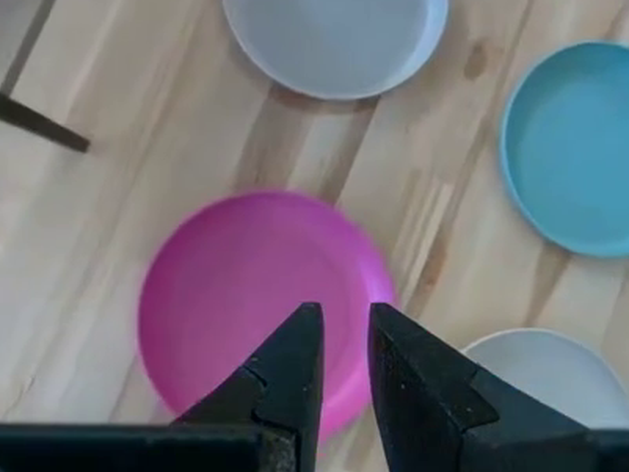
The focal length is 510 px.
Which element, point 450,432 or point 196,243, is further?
point 196,243

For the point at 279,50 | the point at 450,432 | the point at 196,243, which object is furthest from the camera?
the point at 279,50

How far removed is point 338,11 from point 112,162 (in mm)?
224

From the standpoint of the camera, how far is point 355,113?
0.43m

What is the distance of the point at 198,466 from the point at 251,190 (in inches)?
14.97

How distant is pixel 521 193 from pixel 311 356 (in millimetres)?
406

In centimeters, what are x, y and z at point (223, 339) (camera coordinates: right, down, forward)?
(-7.1, 8.1, 39.5)

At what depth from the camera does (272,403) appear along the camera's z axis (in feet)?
0.21

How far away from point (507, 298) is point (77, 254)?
0.35m

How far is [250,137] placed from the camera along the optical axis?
0.41 m

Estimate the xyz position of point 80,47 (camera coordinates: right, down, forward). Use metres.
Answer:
(-0.184, -0.148, 0.395)

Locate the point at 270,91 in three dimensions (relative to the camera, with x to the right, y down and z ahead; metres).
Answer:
(-0.036, -0.118, 0.416)

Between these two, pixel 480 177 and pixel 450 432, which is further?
pixel 480 177

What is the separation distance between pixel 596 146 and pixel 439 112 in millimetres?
148

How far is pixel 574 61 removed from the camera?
0.45 m

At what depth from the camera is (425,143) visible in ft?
1.42

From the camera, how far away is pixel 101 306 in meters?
0.39

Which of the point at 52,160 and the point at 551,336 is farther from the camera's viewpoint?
the point at 551,336

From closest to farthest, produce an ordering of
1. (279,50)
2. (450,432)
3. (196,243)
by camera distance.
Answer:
(450,432) → (196,243) → (279,50)

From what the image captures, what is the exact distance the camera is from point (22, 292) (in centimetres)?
37.9

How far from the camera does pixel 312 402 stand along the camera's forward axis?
0.07 meters

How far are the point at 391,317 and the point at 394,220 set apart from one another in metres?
0.33

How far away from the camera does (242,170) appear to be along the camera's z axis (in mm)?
409
